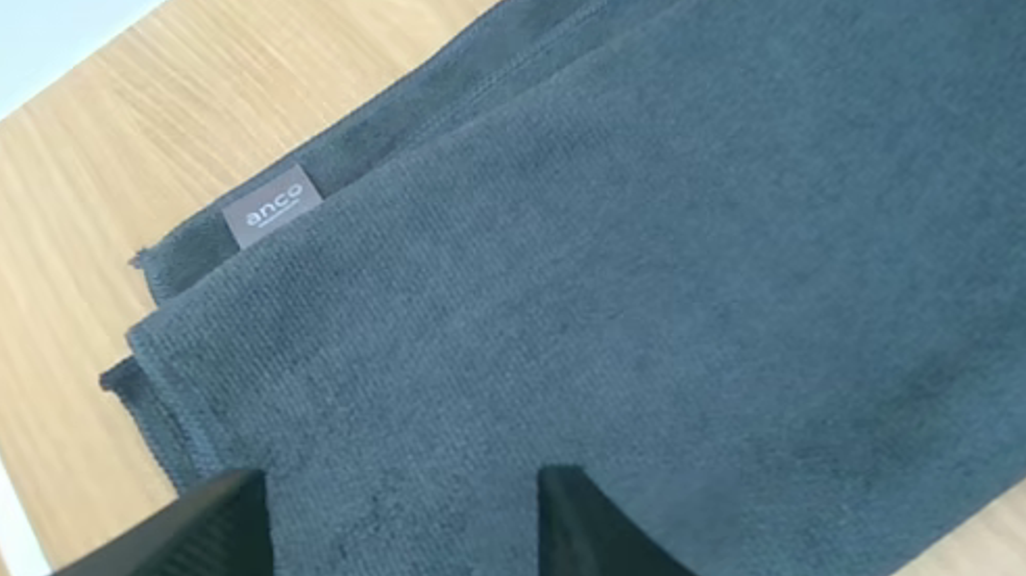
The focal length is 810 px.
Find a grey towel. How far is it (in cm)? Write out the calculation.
Pixel: (787, 266)
Edges: (574, 59), (902, 562)
Span in pixels = √((902 - 574)² + (562 - 59)²) = 600 px
Real span ≈ 17.2 cm
Distance from the camera = focal length × real span / span in pixels = 810 × 17.2 / 600 = 23.2 cm
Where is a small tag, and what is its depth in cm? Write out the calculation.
Pixel: (290, 197)
Edges: (232, 230), (311, 182)
Span in pixels = √((311 - 232)² + (230 - 182)²) = 92 px
Real span ≈ 3.0 cm
Distance from the camera = focal length × real span / span in pixels = 810 × 3.0 / 92 = 26.4 cm
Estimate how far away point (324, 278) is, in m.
0.235
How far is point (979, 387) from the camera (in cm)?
20.8
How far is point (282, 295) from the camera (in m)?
0.235
